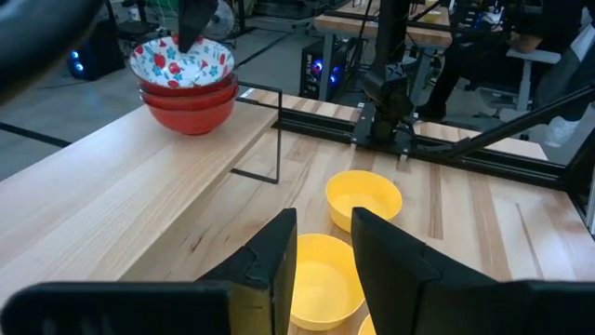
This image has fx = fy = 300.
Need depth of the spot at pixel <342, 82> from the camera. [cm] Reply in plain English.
The z-distance from the camera to the spot at pixel <342, 82> is 249.4 centimetres.
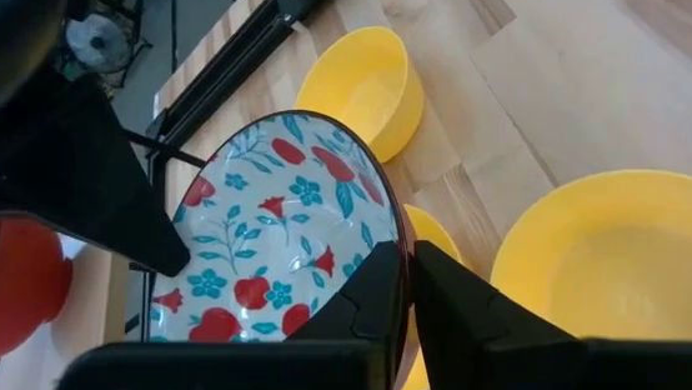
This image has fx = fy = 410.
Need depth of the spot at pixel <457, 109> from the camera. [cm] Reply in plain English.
The z-distance from the camera to the spot at pixel <457, 109> is 30.2 centimetres.
